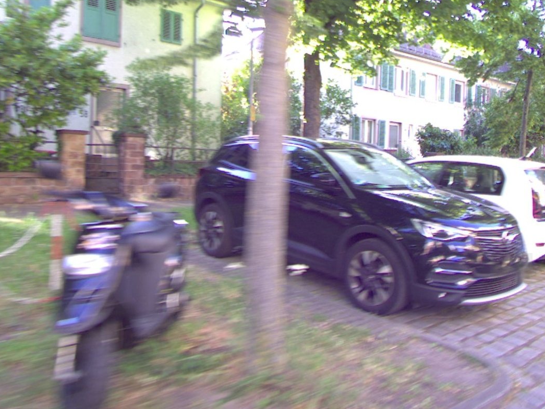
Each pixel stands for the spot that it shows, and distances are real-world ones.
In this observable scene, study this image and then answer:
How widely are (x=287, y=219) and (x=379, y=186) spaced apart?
1.11m

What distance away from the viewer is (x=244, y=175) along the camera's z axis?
642 cm

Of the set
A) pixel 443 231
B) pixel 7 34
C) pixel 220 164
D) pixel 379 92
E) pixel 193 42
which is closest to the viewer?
pixel 193 42

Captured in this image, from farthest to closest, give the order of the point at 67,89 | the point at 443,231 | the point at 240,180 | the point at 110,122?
the point at 110,122 → the point at 67,89 → the point at 240,180 → the point at 443,231

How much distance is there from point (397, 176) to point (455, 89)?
83.0 feet

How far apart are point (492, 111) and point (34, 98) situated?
16.7 metres

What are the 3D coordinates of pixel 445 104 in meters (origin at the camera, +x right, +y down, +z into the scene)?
(9.54, -5.35, 28.40)

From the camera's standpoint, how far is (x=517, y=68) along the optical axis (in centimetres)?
1641

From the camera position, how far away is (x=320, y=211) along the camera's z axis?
5.35 metres

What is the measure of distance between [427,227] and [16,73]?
861 centimetres

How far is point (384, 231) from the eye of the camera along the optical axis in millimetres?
4752

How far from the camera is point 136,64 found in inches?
164

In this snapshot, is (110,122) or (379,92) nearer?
(110,122)

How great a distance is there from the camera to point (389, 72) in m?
24.9

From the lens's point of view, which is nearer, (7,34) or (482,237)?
(482,237)

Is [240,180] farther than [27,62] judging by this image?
No

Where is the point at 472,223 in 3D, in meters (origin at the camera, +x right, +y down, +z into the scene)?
(1.76, 0.16, 4.60)

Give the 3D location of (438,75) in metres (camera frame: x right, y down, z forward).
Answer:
(9.07, -6.78, 27.90)

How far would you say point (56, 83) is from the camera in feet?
34.9

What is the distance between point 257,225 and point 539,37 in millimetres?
14724

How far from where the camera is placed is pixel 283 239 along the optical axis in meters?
5.94

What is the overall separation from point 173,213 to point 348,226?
2078 mm

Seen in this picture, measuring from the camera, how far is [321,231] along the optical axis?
5506 mm
